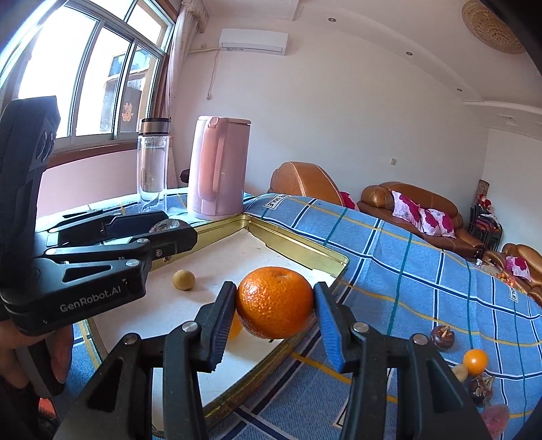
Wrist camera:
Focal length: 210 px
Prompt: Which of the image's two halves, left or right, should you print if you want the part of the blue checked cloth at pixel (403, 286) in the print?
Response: Right

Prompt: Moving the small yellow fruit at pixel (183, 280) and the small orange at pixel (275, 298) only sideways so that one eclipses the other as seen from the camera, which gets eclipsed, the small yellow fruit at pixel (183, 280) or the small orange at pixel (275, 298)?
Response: The small yellow fruit

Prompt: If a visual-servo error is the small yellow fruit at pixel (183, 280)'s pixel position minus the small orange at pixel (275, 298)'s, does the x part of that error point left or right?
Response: Left

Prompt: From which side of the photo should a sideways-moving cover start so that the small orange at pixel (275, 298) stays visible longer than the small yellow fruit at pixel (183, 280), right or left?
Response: Left

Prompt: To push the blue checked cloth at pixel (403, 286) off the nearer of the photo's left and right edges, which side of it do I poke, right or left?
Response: Left

